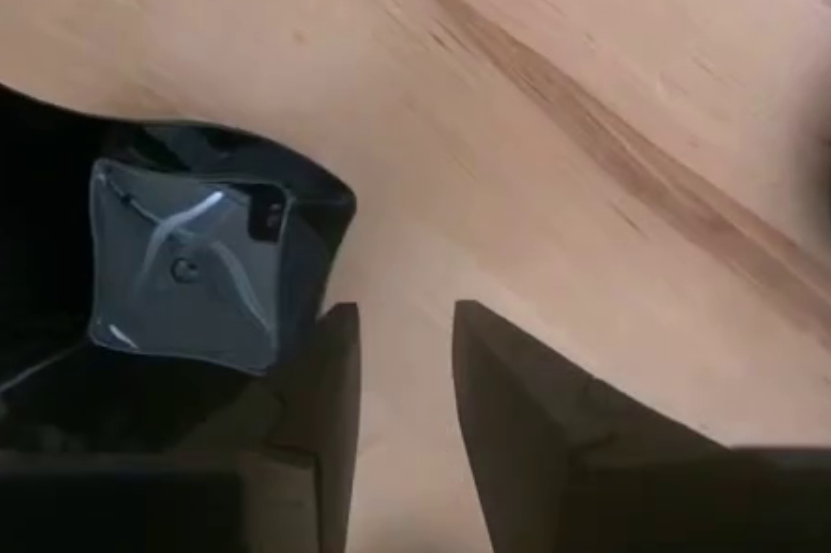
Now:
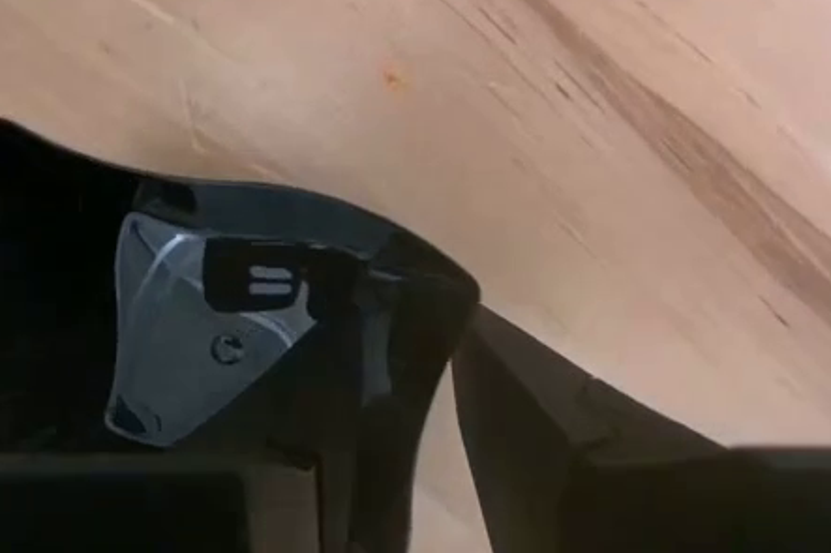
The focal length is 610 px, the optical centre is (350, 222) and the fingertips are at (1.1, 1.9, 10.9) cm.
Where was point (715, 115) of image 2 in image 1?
[563, 53]
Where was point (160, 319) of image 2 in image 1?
[130, 250]
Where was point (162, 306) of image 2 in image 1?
[132, 238]
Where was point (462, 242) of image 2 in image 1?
[360, 170]
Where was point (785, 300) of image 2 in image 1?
[630, 204]
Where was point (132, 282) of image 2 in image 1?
[106, 220]
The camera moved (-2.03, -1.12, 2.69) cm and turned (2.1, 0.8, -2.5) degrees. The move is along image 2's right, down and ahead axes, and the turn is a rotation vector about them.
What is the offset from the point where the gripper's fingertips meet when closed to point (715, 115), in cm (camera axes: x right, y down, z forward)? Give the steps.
Same point in image 1: (563, 53)
Lens distortion: small
Without the rotation = (563, 53) rotated by (-2.1, -0.8, 2.5) degrees = (558, 87)
Shift in x = 558 - 715 = -157 px
Pixels from centre = 558 - 350 = 208 px
Depth = (focal length × move right - pixels from centre × move ahead) / shift = (610 × (-2.03) - 208 × 2.69) / (-157) = (-1238.3 - 559.52) / (-157) = -1797.82 / (-157) = 11.5 cm
Right of the camera = (x - centre x) × depth / focal length = (715 - 350) × 11.5 / 610 = 6.9 cm
Down from the camera = (y - centre y) × depth / focal length = (115 - 222) × 11.5 / 610 = -2.0 cm
From the fingertips = (right, down, depth) - fingertips = (6.9, -2.0, 11.5) - (1.1, 1.9, 10.9) = (5.8, -3.9, 0.6) cm
Between the fingers? no
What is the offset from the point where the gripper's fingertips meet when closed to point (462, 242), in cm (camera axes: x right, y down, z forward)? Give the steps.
Same point in image 1: (360, 170)
Lens distortion: small
Without the rotation = (360, 170) rotated by (-2.1, -0.8, 2.5) degrees = (353, 193)
Shift in x = 353 - 462 = -109 px
Pixels from centre = 353 - 350 = 3 px
Depth = (focal length × move right - pixels from centre × move ahead) / shift = (610 × (-2.03) - 3 × 2.69) / (-109) = (-1238.3 - 8.07) / (-109) = -1246.37 / (-109) = 11.4 cm
Right of the camera = (x - centre x) × depth / focal length = (462 - 350) × 11.4 / 610 = 2.1 cm
Down from the camera = (y - centre y) × depth / focal length = (242 - 222) × 11.4 / 610 = 0.4 cm
From the fingertips = (right, down, depth) - fingertips = (2.1, 0.4, 11.4) - (1.1, 1.9, 10.9) = (1.0, -1.5, 0.5) cm
Between the fingers? maybe
